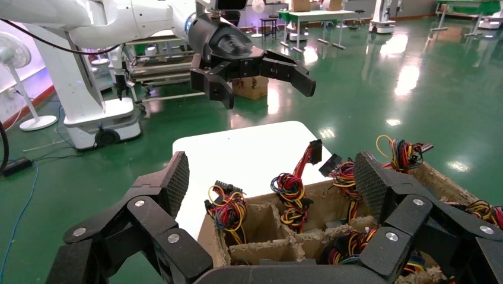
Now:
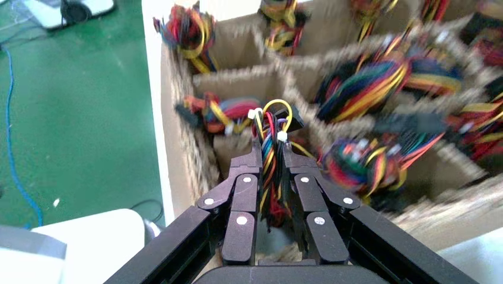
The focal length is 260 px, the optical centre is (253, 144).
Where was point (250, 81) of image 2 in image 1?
[271, 249]
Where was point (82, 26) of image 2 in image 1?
[108, 149]
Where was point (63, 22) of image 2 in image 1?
[95, 145]
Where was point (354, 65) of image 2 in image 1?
[347, 239]
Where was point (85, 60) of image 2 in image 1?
[104, 178]
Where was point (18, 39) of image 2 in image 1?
[50, 157]
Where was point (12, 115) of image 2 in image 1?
[19, 227]
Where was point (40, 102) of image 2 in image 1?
[51, 216]
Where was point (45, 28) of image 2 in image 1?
[77, 149]
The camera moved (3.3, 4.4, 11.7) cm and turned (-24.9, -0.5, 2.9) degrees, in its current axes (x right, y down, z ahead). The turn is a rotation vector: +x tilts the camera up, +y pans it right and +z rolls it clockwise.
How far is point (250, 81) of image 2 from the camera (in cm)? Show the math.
Match in image 1: (271, 249)
Lens distortion: small
Corrected for the turn = (271, 249) rotated by (24.9, 0.5, -2.9) degrees = (274, 130)
Parallax in y = 130 − 81 = 49 px
Pixels from centre = 130 − 144 = -14 px
Depth = (focal length × move down − pixels from centre × move ahead) / parallax = (260 × 4.4 − (-14) × 11.7) / 49 = (1144 − (-163.8)) / 49 = 1307.8 / 49 = 26.7 cm
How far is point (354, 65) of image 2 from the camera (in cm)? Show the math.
Match in image 1: (347, 239)
Lens distortion: small
Corrected for the turn = (347, 239) rotated by (24.9, 0.5, -2.9) degrees = (346, 118)
Parallax in y = 118 − 65 = 53 px
Pixels from centre = 118 − 144 = -26 px
Depth = (focal length × move down − pixels from centre × move ahead) / parallax = (260 × 4.4 − (-26) × 11.7) / 53 = (1144 − (-304.2)) / 53 = 1448.2 / 53 = 27.3 cm
